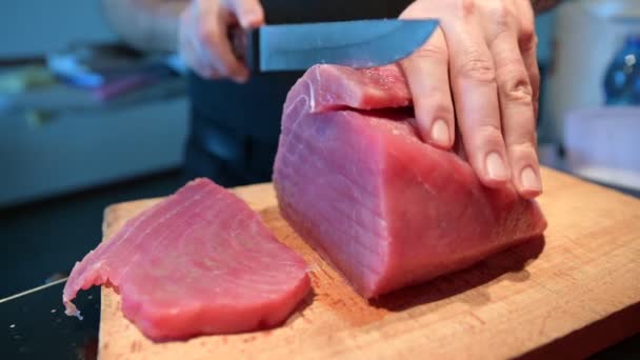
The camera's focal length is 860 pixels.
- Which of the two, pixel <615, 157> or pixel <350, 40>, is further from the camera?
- Pixel <615, 157>.
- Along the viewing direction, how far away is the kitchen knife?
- Roughly 83.1 cm.
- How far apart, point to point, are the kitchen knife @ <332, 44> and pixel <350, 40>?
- Roughly 2.6 cm.
